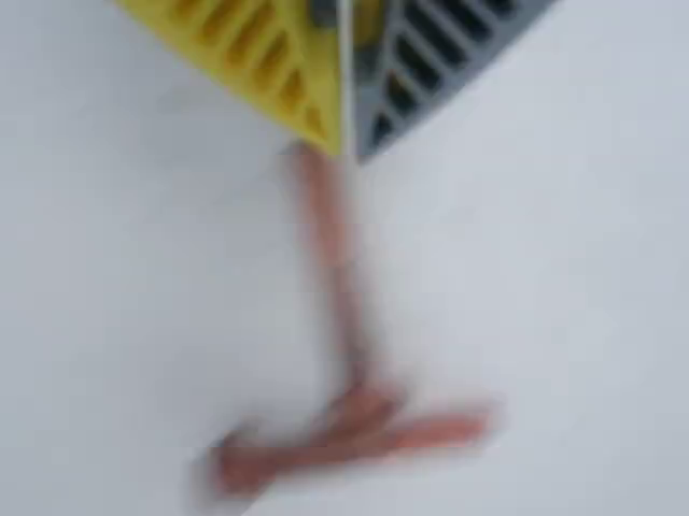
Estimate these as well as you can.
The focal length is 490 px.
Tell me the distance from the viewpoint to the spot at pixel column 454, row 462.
204mm.
